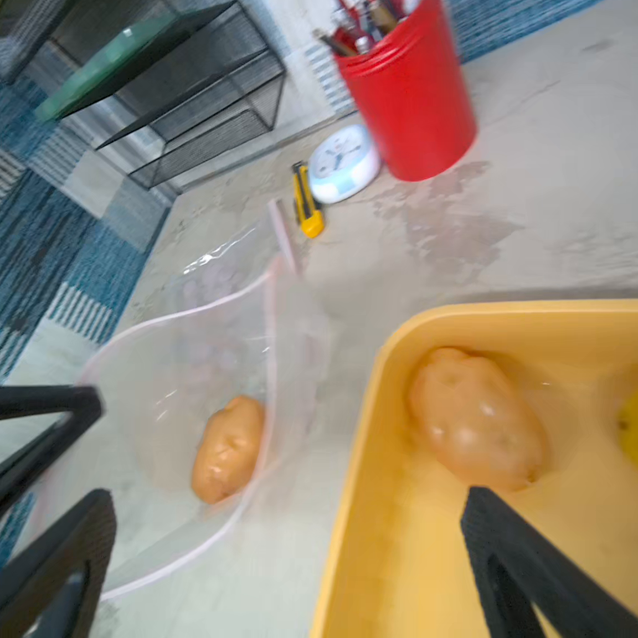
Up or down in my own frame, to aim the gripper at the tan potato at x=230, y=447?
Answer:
Down
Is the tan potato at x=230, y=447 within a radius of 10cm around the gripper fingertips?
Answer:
No
